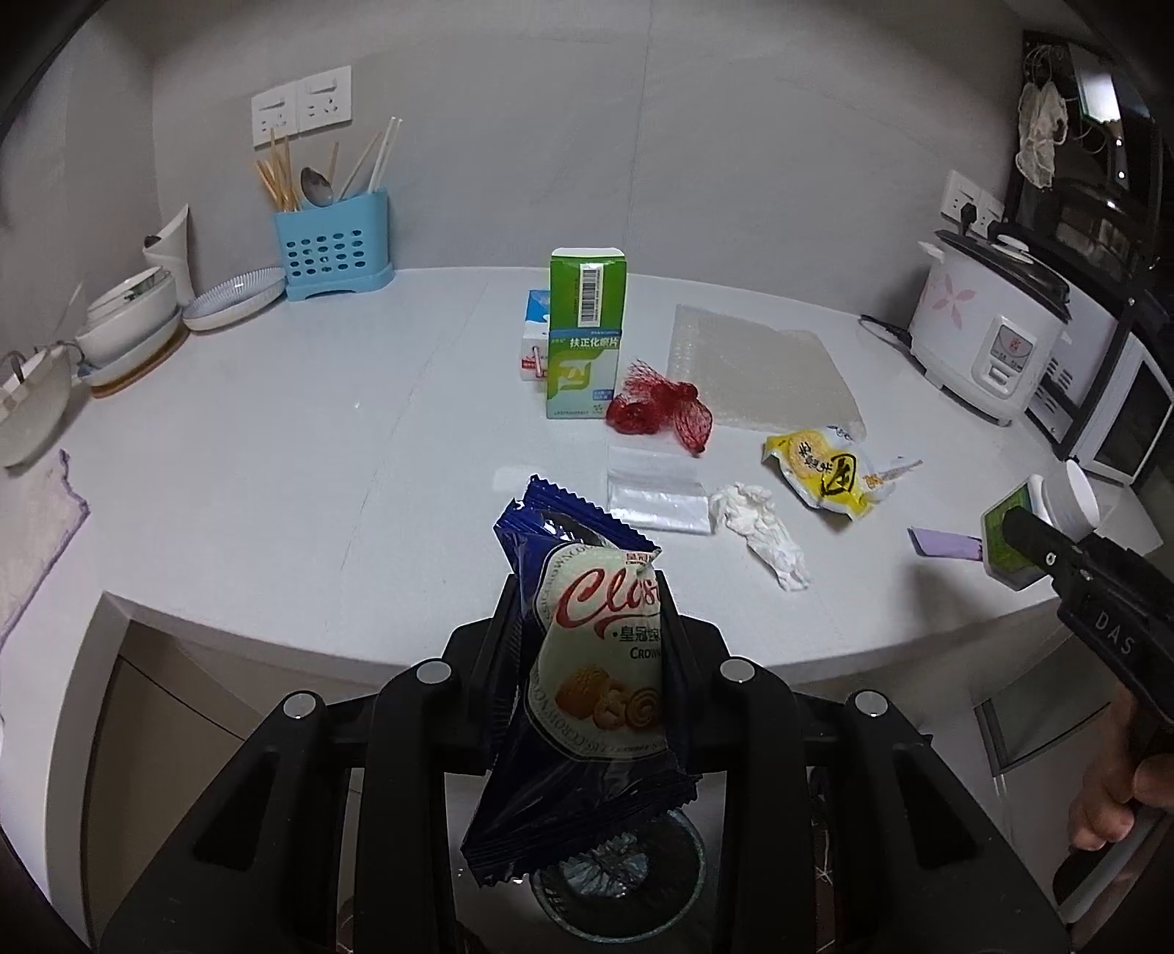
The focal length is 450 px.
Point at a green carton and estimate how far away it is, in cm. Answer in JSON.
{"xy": [588, 279], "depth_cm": 25.3}
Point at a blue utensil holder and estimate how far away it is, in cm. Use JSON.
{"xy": [336, 246], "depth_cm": 45.7}
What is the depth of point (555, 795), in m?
0.076
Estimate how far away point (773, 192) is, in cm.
48.7
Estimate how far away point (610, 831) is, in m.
0.078
